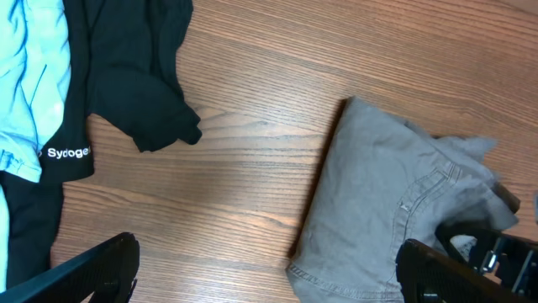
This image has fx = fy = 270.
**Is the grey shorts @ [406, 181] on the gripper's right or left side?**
right

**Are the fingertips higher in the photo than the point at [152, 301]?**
yes

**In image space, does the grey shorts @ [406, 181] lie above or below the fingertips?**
above

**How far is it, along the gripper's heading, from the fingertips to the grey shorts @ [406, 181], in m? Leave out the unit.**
0.239

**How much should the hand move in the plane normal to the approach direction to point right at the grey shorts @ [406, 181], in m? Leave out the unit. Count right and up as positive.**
[0.182, -0.122]

